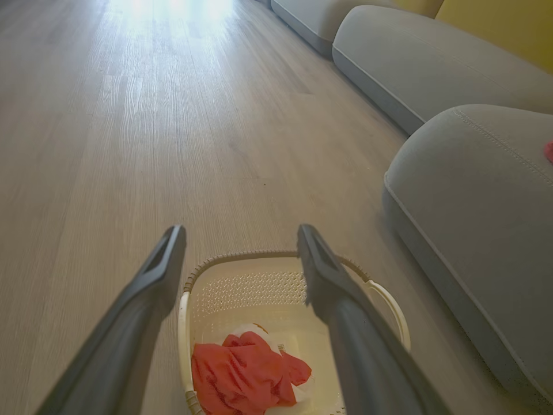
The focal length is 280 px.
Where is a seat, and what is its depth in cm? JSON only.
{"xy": [488, 196], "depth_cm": 48.2}
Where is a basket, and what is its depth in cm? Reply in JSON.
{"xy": [241, 287], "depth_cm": 47.9}
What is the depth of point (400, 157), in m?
0.667
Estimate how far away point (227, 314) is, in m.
0.501
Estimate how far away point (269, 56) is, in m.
1.611
